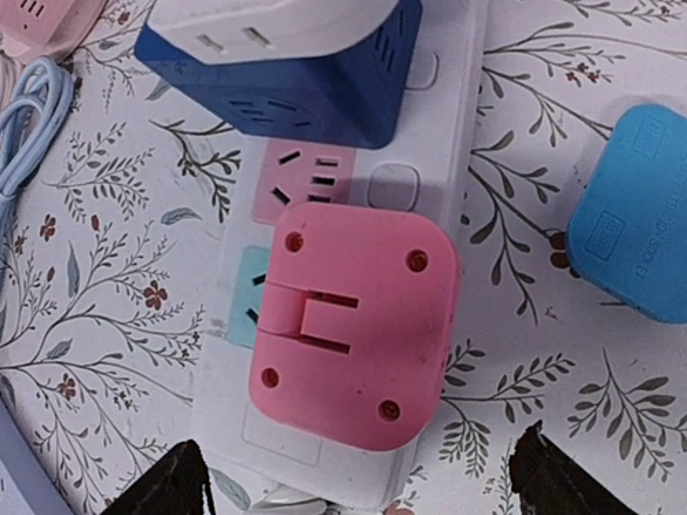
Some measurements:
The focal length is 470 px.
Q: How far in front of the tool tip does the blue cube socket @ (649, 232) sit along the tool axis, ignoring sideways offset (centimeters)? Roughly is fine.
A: Ignoring sideways offset, the blue cube socket @ (649, 232) is ahead of the fingertips along the tool axis by 5 cm.
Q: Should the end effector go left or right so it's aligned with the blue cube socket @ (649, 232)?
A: To center on the blue cube socket @ (649, 232), the arm must translate right.
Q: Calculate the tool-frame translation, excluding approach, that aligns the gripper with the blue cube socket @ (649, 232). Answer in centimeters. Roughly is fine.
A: The in-plane displacement from the gripper axis to the blue cube socket @ (649, 232) amounts to 9 cm to the right and 3 cm up.
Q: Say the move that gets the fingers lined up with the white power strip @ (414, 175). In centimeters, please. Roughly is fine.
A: In its own frame, the gripper should go toward the white power strip @ (414, 175) by 2 cm to the right and 4 cm up.
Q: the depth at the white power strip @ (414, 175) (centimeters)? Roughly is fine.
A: The z-distance from the camera to the white power strip @ (414, 175) is 14 cm.
